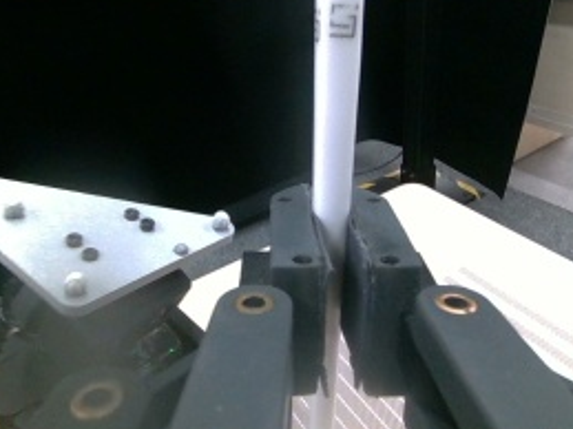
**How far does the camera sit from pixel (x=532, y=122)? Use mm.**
1674 millimetres

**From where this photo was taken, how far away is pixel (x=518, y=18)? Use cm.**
118.8 centimetres

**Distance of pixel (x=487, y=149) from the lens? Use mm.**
1437 millimetres

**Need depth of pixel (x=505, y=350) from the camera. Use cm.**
6.1 centimetres

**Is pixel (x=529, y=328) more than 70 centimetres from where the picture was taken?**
No

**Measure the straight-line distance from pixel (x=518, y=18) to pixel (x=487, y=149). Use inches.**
15.3 inches

